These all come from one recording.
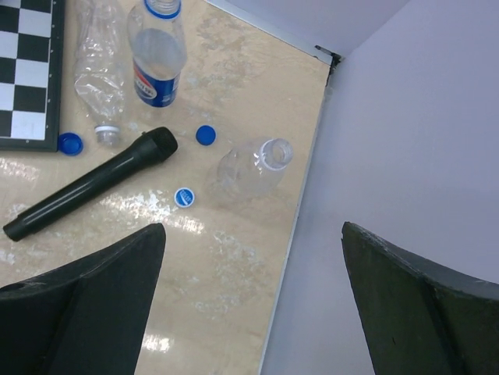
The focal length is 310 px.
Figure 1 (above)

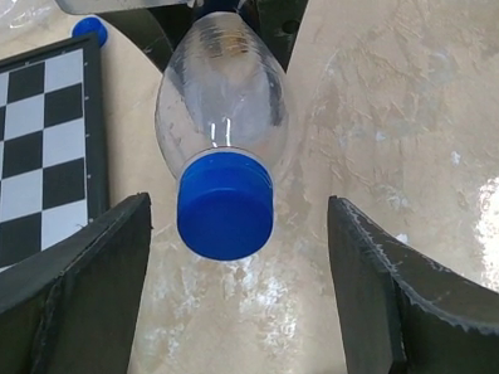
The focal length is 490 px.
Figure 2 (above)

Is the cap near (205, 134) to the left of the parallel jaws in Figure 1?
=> Yes
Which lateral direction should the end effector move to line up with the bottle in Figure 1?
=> Left
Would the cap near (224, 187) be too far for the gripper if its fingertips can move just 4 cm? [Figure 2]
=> No
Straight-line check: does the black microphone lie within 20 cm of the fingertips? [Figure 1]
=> No
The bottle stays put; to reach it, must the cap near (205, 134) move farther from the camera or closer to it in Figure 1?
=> Closer
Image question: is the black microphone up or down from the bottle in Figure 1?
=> Down
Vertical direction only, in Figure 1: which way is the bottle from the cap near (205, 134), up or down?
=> Up
